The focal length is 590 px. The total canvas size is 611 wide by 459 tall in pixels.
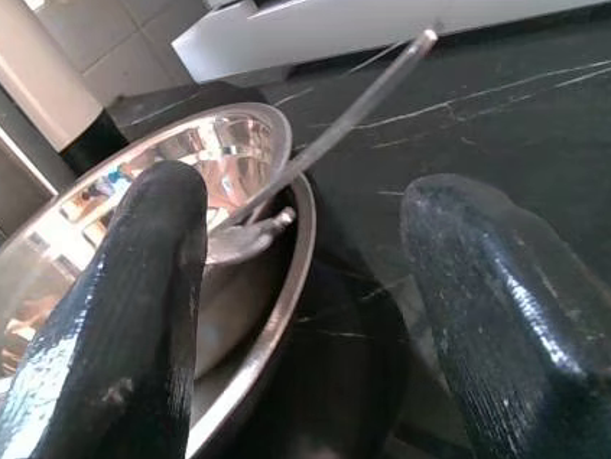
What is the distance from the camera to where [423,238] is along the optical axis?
0.093m

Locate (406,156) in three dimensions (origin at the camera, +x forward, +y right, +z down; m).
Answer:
(0.256, 0.043, -0.032)

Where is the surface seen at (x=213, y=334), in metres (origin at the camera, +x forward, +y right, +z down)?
(0.177, -0.028, 0.031)

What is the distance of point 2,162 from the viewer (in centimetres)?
32.7

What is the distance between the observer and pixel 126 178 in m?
0.267

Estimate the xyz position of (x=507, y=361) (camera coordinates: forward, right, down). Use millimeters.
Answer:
(69, 22, 15)

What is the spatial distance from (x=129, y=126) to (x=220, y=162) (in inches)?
12.30

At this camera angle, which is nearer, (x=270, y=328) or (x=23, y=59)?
(x=270, y=328)

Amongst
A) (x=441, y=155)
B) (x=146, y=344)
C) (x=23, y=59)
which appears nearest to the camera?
(x=146, y=344)

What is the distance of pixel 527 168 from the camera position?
0.702 feet

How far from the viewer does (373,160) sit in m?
0.266

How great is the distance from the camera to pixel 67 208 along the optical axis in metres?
0.268

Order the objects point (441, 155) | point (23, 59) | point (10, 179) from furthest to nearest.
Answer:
point (23, 59), point (10, 179), point (441, 155)

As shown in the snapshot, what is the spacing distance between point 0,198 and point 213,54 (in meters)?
0.278

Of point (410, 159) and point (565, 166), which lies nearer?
point (565, 166)

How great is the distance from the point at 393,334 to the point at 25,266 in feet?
0.553

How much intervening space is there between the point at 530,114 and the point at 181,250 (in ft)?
0.667

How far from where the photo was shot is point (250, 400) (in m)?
0.151

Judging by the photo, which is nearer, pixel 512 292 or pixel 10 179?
pixel 512 292

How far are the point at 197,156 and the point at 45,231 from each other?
0.086m

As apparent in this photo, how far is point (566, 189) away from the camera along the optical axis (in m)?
0.197

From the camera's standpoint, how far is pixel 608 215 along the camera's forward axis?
181 mm

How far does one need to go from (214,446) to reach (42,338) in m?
0.093
